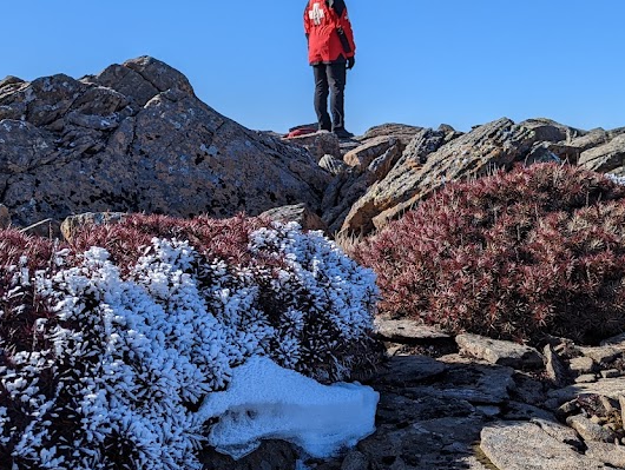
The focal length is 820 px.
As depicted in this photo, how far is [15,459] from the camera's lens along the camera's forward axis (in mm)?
3812

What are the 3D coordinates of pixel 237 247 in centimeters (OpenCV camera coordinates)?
(-54, 9, 591)

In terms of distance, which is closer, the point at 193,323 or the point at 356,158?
the point at 193,323

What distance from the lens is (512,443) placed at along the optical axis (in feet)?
16.7

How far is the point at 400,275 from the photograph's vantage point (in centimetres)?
791

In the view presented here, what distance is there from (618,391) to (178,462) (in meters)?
3.37

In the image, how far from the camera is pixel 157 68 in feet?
45.9

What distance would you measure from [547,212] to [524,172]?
0.62m

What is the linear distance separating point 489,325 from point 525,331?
11.9 inches

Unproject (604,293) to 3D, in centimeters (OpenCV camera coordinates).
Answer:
(254, 51, 734)

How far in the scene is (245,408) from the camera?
508 cm

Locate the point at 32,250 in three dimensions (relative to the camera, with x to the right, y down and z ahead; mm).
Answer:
(-1771, 97, 5100)

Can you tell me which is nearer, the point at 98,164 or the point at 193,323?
the point at 193,323

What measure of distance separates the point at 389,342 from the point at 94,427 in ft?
12.3

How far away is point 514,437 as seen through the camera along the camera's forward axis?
204 inches

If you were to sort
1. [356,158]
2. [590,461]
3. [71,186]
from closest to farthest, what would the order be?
1. [590,461]
2. [71,186]
3. [356,158]

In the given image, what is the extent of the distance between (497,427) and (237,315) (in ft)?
6.00

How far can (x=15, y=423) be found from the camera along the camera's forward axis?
3.87 m

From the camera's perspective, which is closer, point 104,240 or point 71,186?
point 104,240

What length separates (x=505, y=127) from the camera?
432 inches

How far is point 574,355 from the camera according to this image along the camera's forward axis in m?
6.91

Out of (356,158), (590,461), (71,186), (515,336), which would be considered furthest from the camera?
(356,158)

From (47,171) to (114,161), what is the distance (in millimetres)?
861
